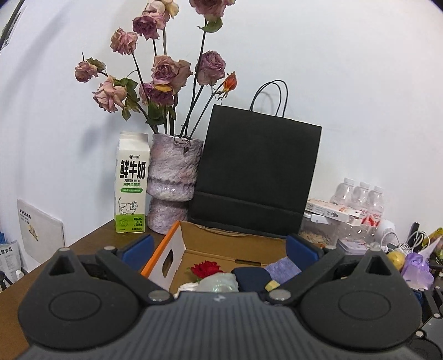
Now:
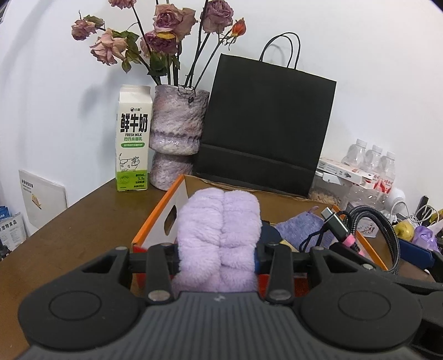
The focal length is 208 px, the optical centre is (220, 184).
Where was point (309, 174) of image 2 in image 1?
[297, 216]
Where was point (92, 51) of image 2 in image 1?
[94, 98]
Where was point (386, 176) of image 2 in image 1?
[375, 210]
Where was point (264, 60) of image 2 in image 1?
[254, 108]
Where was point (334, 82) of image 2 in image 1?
[320, 127]
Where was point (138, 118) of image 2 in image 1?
[136, 165]
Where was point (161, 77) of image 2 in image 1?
[158, 126]
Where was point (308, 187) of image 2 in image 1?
[297, 228]
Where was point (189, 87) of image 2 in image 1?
[184, 137]
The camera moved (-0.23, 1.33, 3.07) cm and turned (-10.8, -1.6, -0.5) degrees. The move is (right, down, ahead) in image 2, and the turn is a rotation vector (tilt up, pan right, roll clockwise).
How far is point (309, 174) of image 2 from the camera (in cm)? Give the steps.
Match in image 1: (297, 216)
Lens distortion: too large to triangulate
Estimated depth ≈ 42.2 cm
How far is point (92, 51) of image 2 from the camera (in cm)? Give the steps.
Match in image 1: (94, 98)
Lens distortion: too large to triangulate
Estimated depth ≈ 27.5 cm
